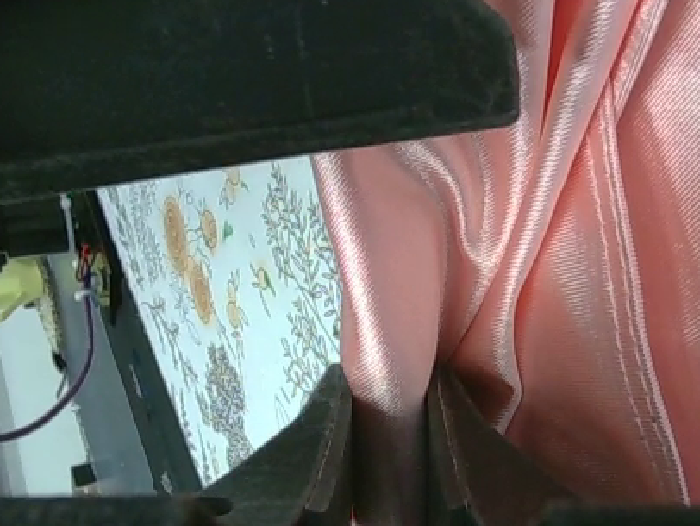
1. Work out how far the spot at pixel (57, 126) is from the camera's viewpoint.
Looks like 3.0 inches.
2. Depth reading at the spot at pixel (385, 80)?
3.1 inches, roughly.
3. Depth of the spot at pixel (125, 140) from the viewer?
Somewhere near 3.0 inches.
